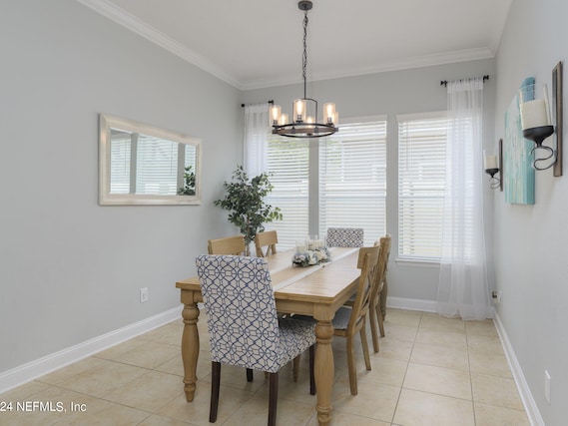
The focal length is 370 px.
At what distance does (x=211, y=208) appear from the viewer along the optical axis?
4.66m

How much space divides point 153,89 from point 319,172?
2.19 metres

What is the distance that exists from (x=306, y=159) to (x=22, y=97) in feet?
10.2

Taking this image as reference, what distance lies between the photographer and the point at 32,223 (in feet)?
8.84

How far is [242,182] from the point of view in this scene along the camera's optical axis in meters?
4.93

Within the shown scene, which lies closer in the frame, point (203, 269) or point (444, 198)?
point (203, 269)

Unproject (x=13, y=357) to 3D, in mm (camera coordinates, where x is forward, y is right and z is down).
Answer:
(2593, -1857, 994)

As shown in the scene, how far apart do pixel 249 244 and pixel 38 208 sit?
249 centimetres

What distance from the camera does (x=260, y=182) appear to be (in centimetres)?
475

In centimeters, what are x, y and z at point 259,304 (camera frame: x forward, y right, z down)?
(189, -13, 47)

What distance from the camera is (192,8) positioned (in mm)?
3257

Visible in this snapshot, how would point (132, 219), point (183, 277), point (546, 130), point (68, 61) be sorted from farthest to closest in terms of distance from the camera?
point (183, 277)
point (132, 219)
point (68, 61)
point (546, 130)

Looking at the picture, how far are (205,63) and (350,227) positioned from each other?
265cm

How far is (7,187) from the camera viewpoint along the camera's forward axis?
99.9 inches

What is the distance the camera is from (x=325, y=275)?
2.63m

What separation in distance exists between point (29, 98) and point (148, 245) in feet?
5.33

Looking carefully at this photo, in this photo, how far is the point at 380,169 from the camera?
4496 millimetres

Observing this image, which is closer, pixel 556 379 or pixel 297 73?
pixel 556 379

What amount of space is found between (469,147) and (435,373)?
248cm

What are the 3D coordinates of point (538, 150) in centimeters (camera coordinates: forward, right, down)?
(192, 136, -34)

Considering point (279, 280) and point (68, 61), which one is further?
point (68, 61)

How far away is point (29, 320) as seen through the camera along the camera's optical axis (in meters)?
2.69

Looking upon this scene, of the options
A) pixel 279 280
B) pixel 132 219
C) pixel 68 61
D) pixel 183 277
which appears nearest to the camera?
pixel 279 280
